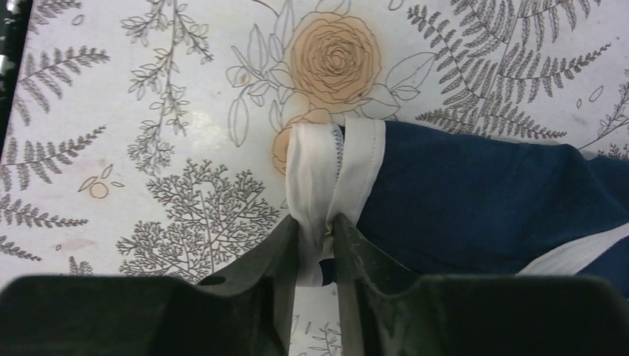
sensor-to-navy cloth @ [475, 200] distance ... 6 inches
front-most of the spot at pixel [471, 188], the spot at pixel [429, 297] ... the spot at pixel [429, 297]
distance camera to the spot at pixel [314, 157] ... 5 inches
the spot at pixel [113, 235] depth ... 6 inches
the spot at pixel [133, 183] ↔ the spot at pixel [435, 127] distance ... 5 inches
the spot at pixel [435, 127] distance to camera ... 6 inches
